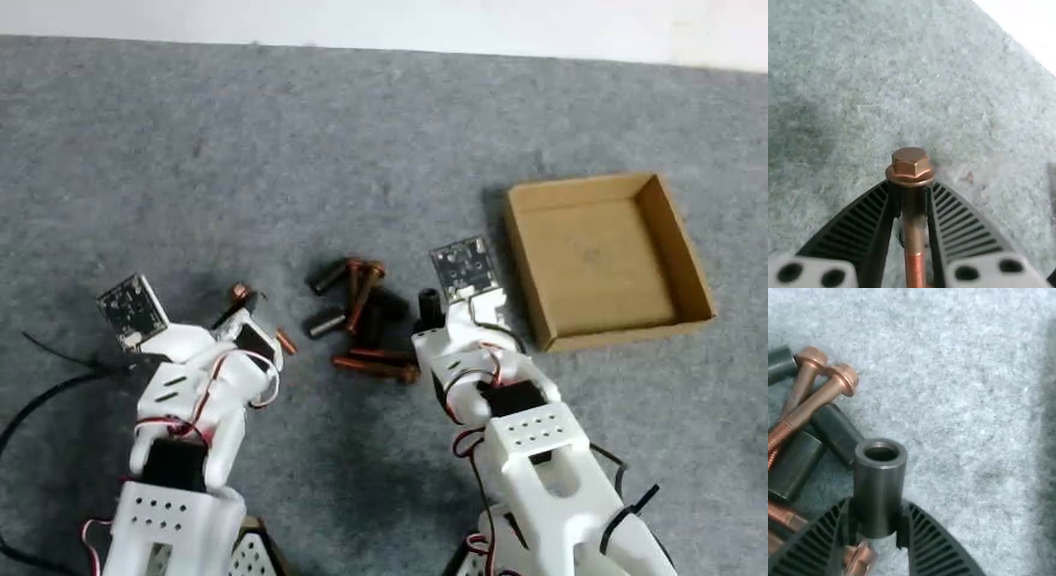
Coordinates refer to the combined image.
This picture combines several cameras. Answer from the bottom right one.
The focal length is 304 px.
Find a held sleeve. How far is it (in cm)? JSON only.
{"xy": [879, 484], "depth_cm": 10.7}
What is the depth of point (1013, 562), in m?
0.152
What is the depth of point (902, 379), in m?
0.182
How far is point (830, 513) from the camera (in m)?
0.111
